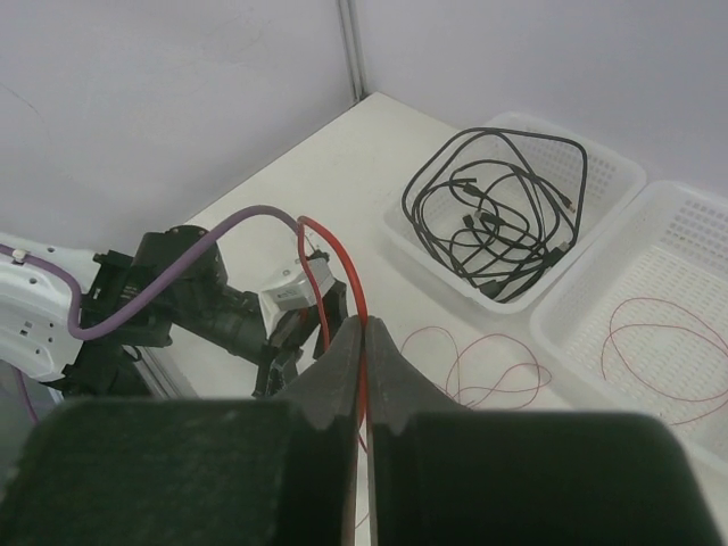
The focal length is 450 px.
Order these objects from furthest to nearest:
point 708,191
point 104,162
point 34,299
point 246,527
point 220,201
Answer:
point 220,201 > point 104,162 > point 708,191 > point 34,299 > point 246,527

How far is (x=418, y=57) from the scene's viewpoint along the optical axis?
2.858 ft

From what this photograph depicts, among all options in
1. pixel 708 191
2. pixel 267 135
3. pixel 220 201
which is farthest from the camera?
pixel 267 135

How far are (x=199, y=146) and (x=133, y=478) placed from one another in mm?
946

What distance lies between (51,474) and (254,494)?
0.014 meters

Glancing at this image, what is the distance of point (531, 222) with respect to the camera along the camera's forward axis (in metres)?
0.745

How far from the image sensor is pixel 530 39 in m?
0.674

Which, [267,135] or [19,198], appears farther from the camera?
[267,135]

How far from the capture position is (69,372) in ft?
1.730

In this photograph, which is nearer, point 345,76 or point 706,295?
point 706,295

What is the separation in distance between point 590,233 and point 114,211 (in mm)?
816

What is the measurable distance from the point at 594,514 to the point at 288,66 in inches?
40.01

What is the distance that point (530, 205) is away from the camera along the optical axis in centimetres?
76.7

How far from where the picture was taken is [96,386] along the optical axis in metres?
0.552

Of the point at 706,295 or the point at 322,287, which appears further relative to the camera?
the point at 706,295

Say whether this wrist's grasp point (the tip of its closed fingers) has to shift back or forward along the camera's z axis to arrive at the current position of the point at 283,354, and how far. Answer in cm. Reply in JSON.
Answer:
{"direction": "forward", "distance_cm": 23.5}

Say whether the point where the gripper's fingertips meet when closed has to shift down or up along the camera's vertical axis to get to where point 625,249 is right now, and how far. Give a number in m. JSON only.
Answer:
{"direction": "up", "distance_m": 0.061}

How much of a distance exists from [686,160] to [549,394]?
14.95 inches

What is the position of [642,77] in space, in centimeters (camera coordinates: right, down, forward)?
(37.2, -27.0, 59.1)

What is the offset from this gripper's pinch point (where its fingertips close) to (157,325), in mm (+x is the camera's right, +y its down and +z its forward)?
(-186, 25, 250)

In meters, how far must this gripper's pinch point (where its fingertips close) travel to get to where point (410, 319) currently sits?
0.534

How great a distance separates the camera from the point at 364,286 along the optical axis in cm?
72.3

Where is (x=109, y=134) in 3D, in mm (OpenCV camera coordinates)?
(-436, -246, 750)

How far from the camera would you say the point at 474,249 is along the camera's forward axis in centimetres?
72.8

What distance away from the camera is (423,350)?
0.644m

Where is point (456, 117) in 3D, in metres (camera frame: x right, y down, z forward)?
(0.186, -0.328, 0.899)

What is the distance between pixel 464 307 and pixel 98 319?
482mm
